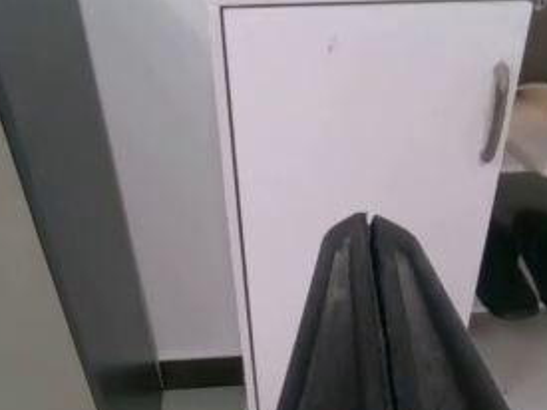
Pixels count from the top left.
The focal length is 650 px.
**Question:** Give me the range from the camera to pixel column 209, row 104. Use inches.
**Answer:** 32.8 in.

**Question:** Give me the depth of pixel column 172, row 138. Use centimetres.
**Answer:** 85.8 cm.

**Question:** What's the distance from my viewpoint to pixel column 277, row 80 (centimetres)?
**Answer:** 51.7 cm.

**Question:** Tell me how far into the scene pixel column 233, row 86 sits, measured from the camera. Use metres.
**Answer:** 0.518 m.

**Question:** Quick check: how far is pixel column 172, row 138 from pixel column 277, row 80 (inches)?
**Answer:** 14.4 in.

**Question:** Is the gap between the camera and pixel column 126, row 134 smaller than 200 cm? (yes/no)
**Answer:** Yes.

